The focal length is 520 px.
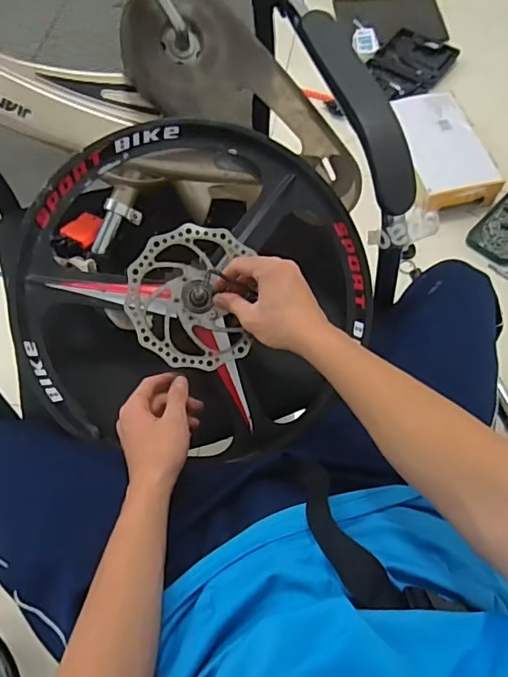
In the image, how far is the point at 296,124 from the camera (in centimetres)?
66.5

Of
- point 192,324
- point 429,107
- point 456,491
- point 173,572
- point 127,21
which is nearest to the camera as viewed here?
point 456,491

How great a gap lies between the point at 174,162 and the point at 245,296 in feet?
0.68

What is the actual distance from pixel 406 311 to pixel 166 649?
46.5 centimetres

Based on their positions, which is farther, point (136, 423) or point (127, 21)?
point (127, 21)

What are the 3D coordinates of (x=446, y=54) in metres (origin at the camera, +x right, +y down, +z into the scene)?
(0.572, -0.832, 1.619)

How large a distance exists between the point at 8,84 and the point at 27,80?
0.071 ft

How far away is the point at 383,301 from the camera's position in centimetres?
68.3

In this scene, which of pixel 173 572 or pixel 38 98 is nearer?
pixel 173 572

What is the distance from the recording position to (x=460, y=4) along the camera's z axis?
1930mm

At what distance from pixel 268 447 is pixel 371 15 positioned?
160.5cm

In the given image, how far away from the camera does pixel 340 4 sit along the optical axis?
1.81m

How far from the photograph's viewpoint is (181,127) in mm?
617

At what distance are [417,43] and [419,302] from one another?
1.31 metres

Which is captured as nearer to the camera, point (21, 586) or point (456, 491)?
point (456, 491)

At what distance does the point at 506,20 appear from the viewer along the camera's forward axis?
179.0 cm

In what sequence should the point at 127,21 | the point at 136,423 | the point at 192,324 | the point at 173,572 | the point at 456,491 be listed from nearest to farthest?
1. the point at 456,491
2. the point at 173,572
3. the point at 136,423
4. the point at 192,324
5. the point at 127,21

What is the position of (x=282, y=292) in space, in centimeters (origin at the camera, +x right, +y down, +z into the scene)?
(2.8, -4.2, 49.5)

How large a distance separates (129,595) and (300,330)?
10.58 inches

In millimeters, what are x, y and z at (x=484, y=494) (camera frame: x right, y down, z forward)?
(153, 104, 332)

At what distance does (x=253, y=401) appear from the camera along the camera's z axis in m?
0.62

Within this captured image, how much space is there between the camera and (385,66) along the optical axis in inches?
64.27

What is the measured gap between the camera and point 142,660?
1.231 ft
